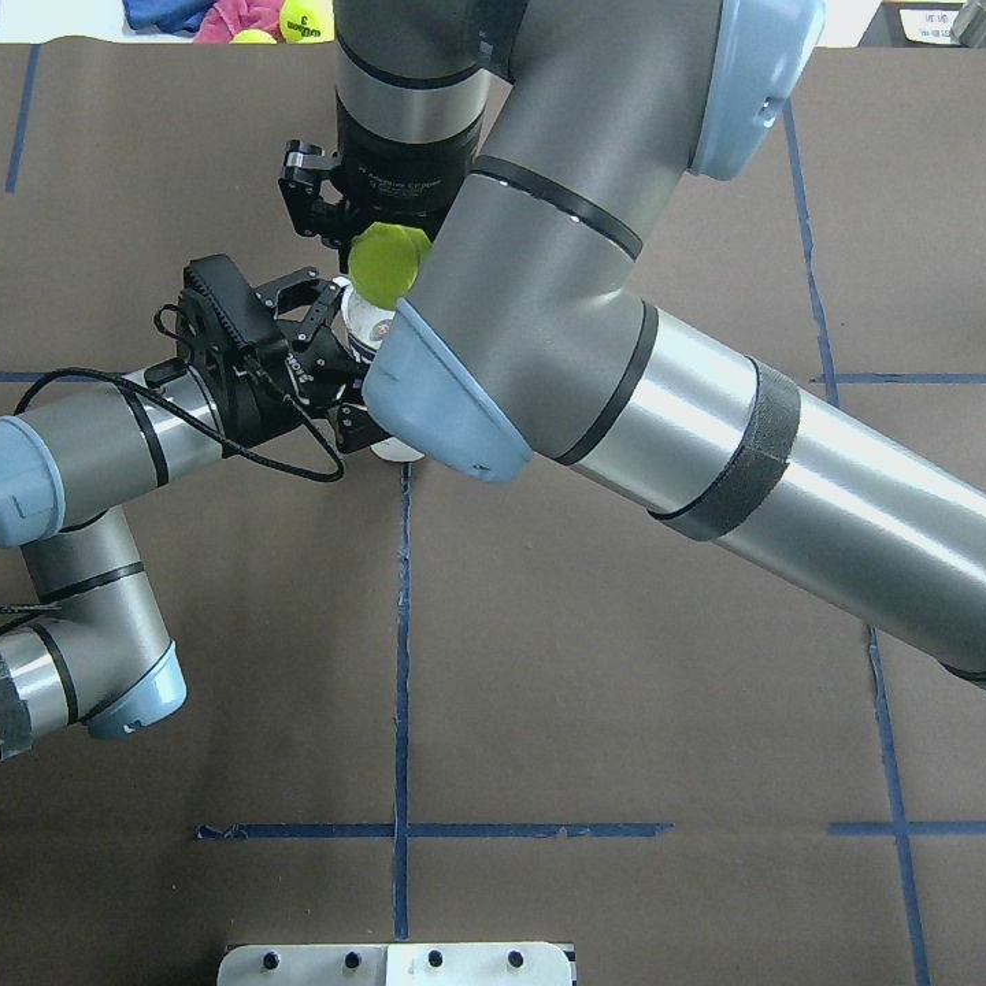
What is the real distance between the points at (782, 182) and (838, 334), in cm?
18.0
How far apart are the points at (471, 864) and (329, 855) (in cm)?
11.1
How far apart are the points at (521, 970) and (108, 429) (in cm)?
48.8
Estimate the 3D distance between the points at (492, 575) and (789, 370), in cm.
34.8
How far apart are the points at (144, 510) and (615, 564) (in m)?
0.418
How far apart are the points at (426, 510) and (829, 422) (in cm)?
49.5
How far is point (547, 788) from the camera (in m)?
0.767
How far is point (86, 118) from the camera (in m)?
0.992
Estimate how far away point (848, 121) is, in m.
1.010
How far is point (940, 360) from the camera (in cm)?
90.4
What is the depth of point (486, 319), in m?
0.356
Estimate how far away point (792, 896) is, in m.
0.740
